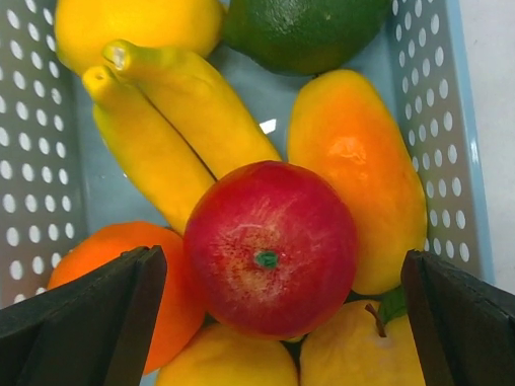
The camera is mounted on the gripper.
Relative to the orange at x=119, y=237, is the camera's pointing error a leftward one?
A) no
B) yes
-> A) no
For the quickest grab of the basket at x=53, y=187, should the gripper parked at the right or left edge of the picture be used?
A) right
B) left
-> B) left
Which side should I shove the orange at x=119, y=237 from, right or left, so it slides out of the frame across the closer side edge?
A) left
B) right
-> B) right
